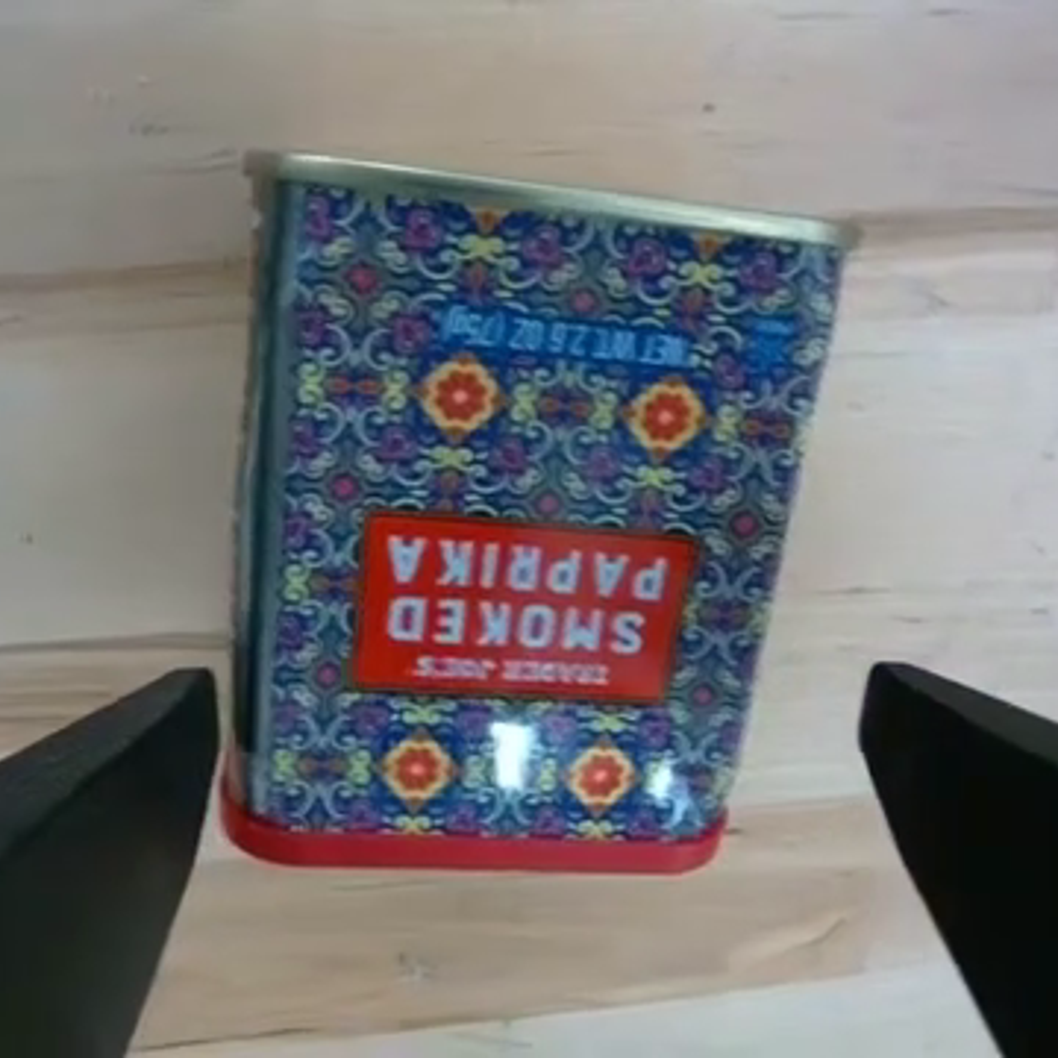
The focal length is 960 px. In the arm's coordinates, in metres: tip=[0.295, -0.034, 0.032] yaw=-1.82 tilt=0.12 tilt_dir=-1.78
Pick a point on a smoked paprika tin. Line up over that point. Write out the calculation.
Smoked paprika tin: pixel (521, 512)
Spot straight below the gripper: (529, 670)
Offset right in the picture ≈ -0.001 m
Offset up in the picture ≈ 0.020 m
Picture right, in the arm's axes = (cos(yaw), sin(yaw)) = (cos(-1.82), sin(-1.82)) = (-0.247, -0.969)
Picture up, in the arm's axes = (-sin(yaw), cos(yaw)) = (0.969, -0.247)
Move = offset right × picture right + offset up × picture up = -0.001 × (-0.247, -0.969) + 0.020 × (0.969, -0.247) = (0.020, -0.004) m
New position = tip + move = (0.295, -0.034) + (0.020, -0.004) = (0.315, -0.038) m
Distance to move = √(0.020² + (-0.004)²) = 0.02040 m
Lined up already (within 0.02 m)? 0.02040 ≥ 0.02, so no
